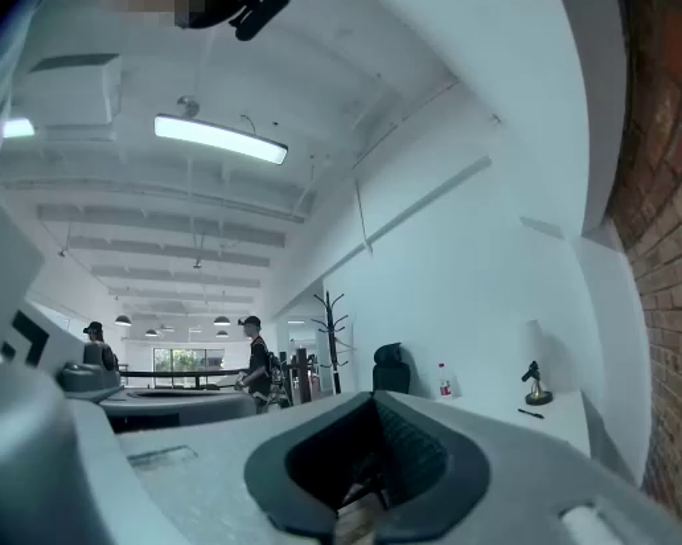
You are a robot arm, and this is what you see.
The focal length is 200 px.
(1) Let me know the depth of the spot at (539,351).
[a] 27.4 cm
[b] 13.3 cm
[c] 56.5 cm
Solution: c
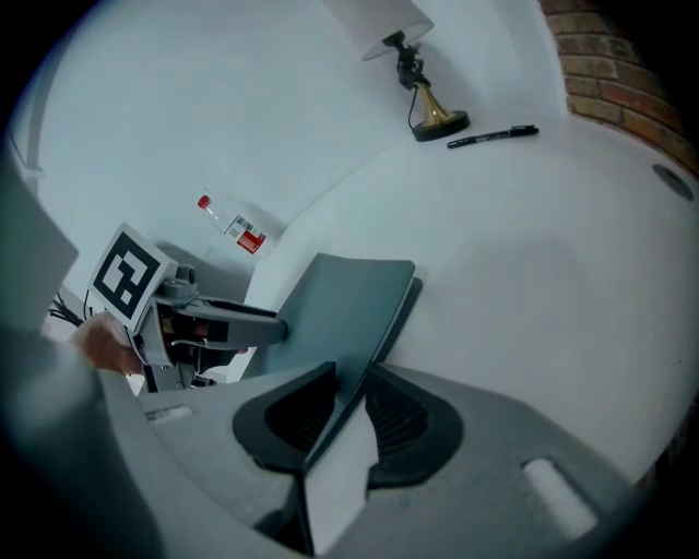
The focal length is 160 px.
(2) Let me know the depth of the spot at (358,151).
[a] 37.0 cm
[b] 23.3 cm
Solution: a
